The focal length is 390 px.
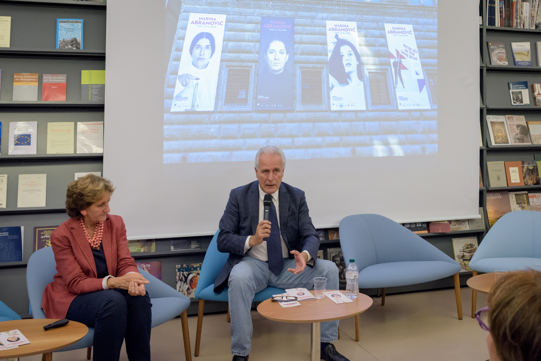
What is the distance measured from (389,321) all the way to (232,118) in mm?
1954

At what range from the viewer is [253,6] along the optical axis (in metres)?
3.09

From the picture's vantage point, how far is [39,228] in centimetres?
289

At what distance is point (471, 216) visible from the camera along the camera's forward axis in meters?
3.57

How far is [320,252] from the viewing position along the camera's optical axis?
329cm

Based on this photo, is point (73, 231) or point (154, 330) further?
point (154, 330)

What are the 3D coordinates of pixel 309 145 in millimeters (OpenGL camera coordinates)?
(324, 290, -3186)

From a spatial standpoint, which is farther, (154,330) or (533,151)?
(533,151)

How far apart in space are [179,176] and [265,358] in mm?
1441

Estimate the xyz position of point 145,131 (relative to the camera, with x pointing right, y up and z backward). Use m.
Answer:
(-0.94, 0.37, -2.90)

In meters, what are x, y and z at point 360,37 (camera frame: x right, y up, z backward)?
(0.77, 1.23, -3.32)

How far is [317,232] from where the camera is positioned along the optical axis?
8.97 feet

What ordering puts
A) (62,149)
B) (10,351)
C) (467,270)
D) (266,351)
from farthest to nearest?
1. (467,270)
2. (62,149)
3. (266,351)
4. (10,351)

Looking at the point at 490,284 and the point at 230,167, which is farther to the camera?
the point at 230,167

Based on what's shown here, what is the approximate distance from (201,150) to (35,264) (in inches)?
53.7

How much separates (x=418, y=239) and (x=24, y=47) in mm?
3353

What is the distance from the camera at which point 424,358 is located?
90.0 inches

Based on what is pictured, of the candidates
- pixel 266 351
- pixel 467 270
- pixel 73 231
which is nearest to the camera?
pixel 73 231

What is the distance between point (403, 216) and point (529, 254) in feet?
3.32

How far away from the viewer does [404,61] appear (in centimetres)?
342

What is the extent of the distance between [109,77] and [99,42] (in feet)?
1.14

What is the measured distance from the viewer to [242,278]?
221 cm

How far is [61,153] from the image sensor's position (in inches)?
114
